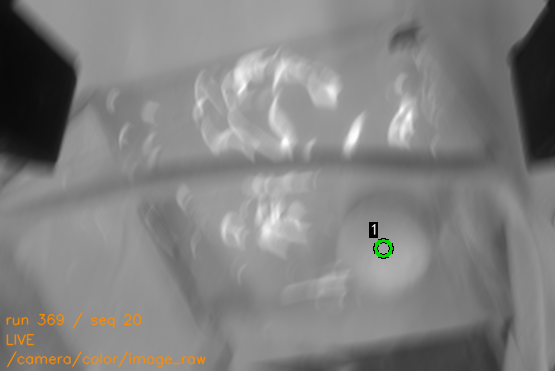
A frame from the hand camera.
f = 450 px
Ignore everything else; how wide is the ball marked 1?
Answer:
Approximately 67 millimeters
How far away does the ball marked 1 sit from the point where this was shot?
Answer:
Approximately 306 millimeters
